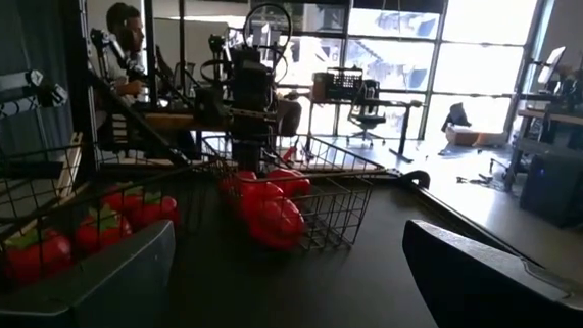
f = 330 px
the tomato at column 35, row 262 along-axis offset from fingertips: 20.1 cm
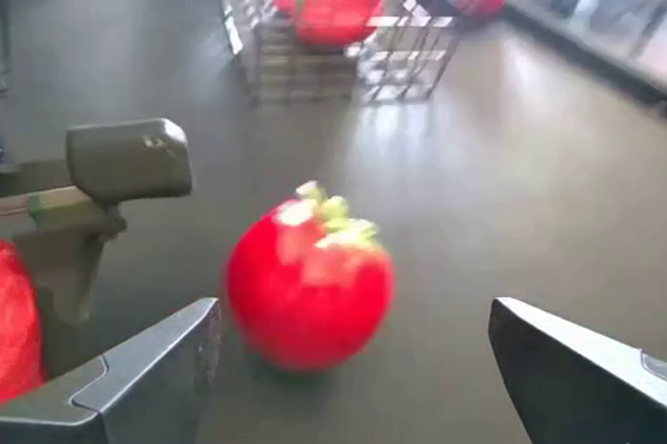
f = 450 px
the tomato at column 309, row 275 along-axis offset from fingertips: 4.2 cm
